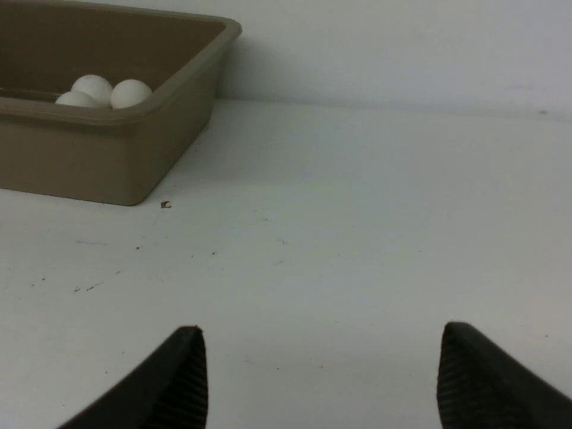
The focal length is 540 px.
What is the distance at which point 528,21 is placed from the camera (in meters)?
0.517

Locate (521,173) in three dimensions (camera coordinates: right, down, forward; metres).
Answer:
(0.208, -0.037, 0.472)

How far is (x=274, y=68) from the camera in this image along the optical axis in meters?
0.580

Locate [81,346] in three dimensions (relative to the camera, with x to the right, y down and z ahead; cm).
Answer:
(-11.7, 7.6, 31.3)

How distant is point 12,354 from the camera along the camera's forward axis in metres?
0.310

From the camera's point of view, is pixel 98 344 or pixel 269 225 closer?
pixel 98 344

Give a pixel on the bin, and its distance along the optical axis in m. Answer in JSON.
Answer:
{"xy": [93, 149], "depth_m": 0.383}

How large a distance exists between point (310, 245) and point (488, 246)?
0.130 metres

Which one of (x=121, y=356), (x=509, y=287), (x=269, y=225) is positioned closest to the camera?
(x=121, y=356)

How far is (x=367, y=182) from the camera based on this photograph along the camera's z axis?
460 mm

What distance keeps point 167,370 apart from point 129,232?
321 millimetres

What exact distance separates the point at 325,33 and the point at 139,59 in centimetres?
18.9

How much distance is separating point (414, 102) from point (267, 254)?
0.292 meters

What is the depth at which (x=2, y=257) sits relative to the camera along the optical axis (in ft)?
1.242

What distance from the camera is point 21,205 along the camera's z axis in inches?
16.90

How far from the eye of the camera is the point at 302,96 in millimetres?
594

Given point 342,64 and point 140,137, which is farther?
point 342,64

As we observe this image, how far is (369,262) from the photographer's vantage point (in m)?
0.373
